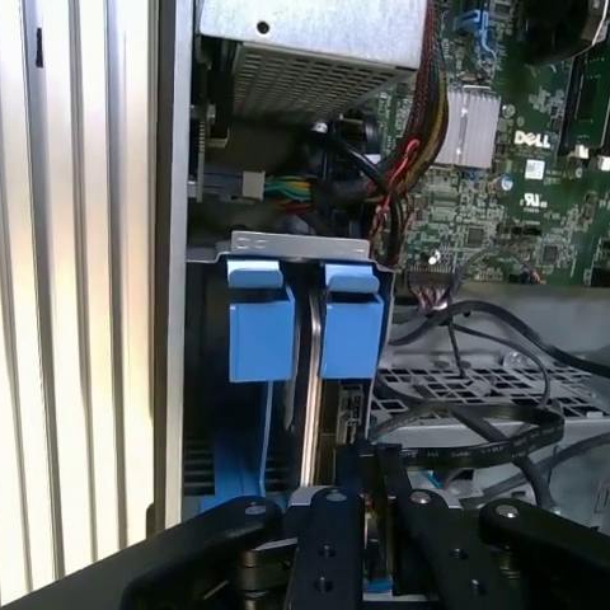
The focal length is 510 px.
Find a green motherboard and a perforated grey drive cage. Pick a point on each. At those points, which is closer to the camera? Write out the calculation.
Green motherboard: pixel (573, 215), depth ≈ 34.0 cm
Perforated grey drive cage: pixel (314, 56), depth ≈ 13.8 cm
Comparison: 13.8 < 34.0
Closer: perforated grey drive cage
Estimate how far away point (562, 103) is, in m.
0.318
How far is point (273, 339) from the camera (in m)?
0.162
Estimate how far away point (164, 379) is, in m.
0.146
